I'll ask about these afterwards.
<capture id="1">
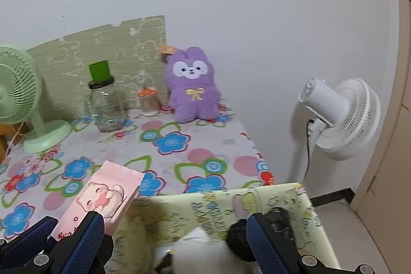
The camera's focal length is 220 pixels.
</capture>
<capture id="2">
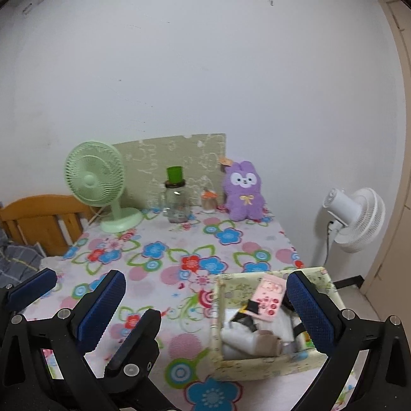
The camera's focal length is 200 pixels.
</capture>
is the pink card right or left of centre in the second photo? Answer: Right
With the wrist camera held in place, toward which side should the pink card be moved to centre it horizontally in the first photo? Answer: Right
